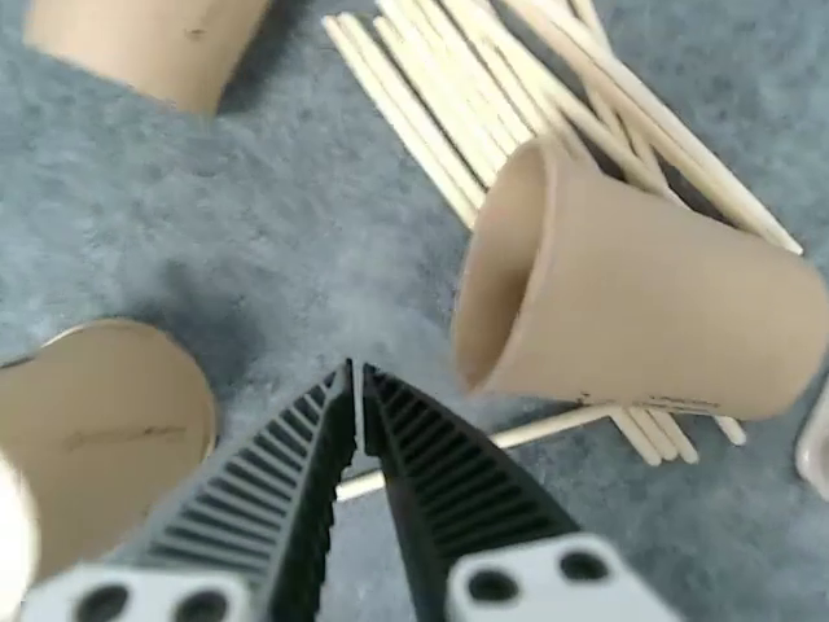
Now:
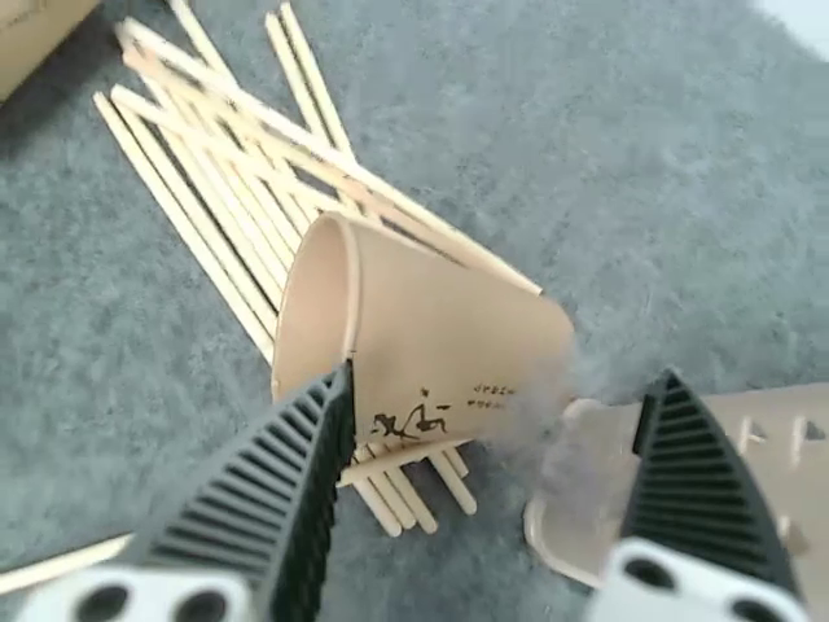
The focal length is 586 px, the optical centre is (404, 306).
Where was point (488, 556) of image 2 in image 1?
[754, 487]
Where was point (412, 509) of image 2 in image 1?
[673, 441]
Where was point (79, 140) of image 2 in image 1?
[312, 75]
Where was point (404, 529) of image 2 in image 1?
[664, 460]
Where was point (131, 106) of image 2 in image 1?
[355, 27]
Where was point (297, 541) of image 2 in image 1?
on the gripper
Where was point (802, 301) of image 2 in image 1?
out of view
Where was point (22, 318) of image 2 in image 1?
[288, 264]
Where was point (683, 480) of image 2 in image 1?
on the gripper
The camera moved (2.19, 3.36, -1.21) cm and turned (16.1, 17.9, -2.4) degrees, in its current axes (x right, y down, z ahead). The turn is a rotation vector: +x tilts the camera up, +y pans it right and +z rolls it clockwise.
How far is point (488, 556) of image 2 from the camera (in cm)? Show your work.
Same point in image 1: (754, 487)
Lens distortion: small
Corrected for the turn = (754, 487) rotated by (-16.1, -17.9, 2.4) degrees = (556, 664)
Disparity in y = 664 - 556 = 108 px
Pixels from centre = 664 - 306 = 358 px
Depth = (focal length * move down - pixels from centre * move ahead) / disparity = (586 * 3.36 - 358 * (-1.21)) / 108 = (1968.96 - (-433.18)) / 108 = 2402.14 / 108 = 22.2 cm
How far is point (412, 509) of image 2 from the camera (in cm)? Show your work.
Same point in image 1: (673, 441)
Lens distortion: small
Corrected for the turn = (673, 441) rotated by (-16.1, -17.9, 2.4) degrees = (480, 619)
Disparity in y = 619 - 509 = 110 px
Pixels from centre = 619 - 306 = 313 px
Depth = (focal length * move down - pixels from centre * move ahead) / disparity = (586 * 3.36 - 313 * (-1.21)) / 110 = (1968.96 - (-378.73)) / 110 = 2347.69 / 110 = 21.3 cm
